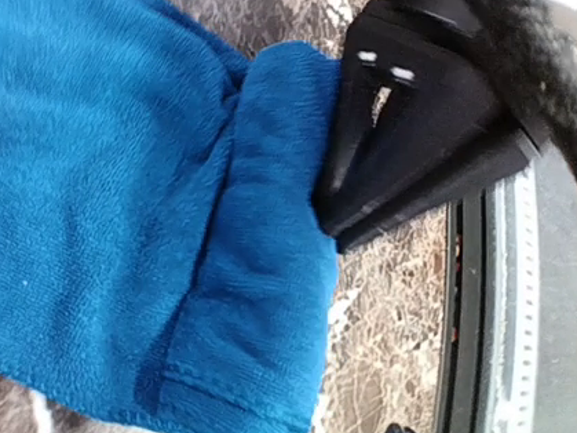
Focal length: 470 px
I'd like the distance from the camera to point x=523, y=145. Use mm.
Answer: about 134 millimeters
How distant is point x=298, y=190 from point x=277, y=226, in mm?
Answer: about 15 millimeters
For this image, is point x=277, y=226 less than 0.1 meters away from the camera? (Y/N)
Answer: N
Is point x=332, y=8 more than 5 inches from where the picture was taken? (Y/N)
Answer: Y
